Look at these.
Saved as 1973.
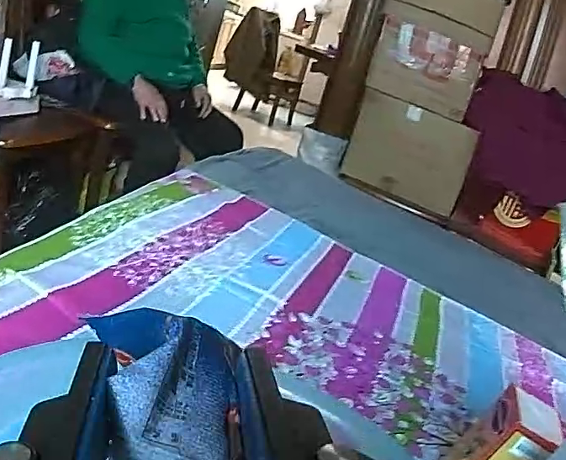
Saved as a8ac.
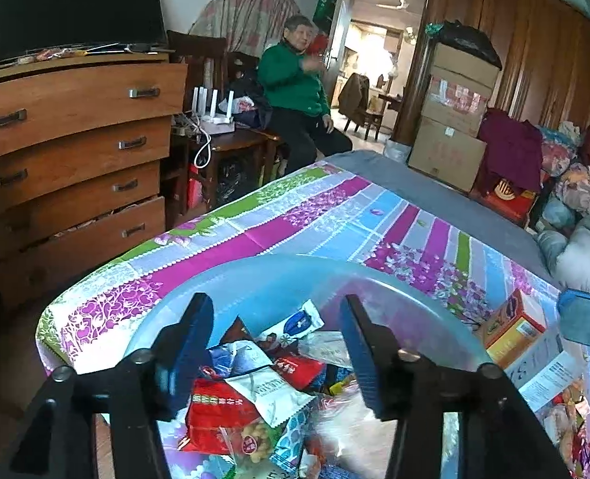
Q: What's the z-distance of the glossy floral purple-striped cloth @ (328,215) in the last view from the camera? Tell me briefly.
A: Close to 69.2 centimetres.
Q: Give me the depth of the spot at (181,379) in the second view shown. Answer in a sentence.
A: That's 7.4 centimetres.
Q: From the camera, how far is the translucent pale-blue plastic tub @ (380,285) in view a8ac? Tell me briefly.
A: Maybe 33.4 centimetres.
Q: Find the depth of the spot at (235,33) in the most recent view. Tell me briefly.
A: Around 146.6 centimetres.
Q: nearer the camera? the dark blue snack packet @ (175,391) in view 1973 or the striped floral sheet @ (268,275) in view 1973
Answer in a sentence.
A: The nearer one is the dark blue snack packet.
